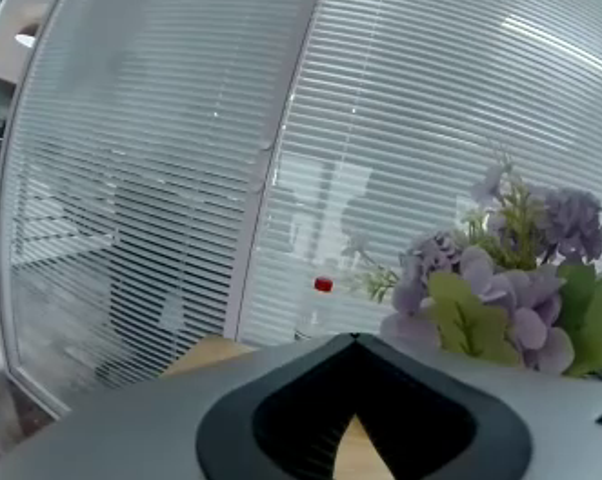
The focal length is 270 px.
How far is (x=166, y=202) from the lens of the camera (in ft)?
2.129

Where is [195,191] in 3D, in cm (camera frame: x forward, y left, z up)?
(62.9, 24.8, 10.8)

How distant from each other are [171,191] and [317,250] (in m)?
0.374

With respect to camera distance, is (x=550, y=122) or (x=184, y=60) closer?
(x=550, y=122)

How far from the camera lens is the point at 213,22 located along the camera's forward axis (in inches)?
22.51

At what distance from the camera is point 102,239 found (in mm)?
708

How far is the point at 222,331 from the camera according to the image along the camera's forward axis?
65.5 cm

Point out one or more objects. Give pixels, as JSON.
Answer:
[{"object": "flowers", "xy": [508, 279]}]

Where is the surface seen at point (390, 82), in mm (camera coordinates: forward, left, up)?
(519, -188, 347)

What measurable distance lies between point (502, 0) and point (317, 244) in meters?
0.796

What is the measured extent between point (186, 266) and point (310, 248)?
303 mm

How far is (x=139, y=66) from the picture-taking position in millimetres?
625

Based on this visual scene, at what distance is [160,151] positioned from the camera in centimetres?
63.6

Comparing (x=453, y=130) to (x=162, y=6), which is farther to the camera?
(x=162, y=6)

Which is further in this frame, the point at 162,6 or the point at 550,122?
the point at 162,6

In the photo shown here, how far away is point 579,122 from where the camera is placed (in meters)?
0.431

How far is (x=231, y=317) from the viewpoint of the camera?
64.4 cm

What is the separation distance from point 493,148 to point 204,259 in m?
0.713
